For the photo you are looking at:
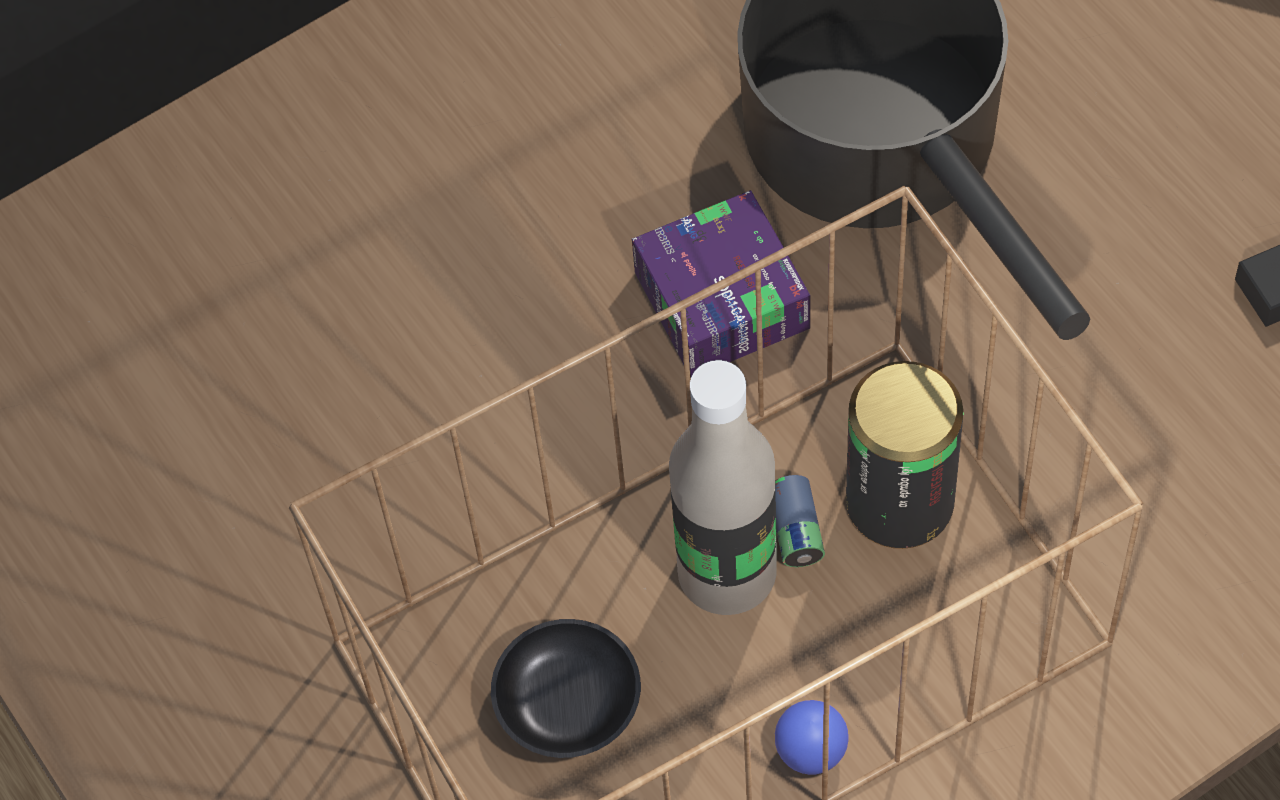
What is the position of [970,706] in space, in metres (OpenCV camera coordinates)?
(0.191, 0.177, 1.726)

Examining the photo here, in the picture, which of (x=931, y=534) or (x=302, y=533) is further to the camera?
(x=931, y=534)

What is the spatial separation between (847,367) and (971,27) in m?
0.250

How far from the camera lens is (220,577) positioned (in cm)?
182.1

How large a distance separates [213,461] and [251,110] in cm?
26.4

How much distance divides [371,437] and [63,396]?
20.0 centimetres

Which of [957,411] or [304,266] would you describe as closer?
[957,411]

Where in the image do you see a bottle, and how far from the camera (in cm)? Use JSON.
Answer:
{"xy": [723, 497], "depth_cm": 166.5}

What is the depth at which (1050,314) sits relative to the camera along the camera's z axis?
1746 mm

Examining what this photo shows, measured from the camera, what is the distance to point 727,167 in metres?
1.947

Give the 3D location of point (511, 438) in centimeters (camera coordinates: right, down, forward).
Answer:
(-8.0, 2.4, 185.8)

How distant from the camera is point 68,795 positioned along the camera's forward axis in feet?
5.764

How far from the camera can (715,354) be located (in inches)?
73.20

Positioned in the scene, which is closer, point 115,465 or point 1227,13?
point 115,465

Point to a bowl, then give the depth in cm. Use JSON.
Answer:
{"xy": [565, 688], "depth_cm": 177.0}

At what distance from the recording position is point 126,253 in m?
1.937

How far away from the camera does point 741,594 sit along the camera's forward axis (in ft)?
5.809

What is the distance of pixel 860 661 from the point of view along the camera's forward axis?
1574 mm

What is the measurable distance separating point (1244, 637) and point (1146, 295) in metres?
0.240
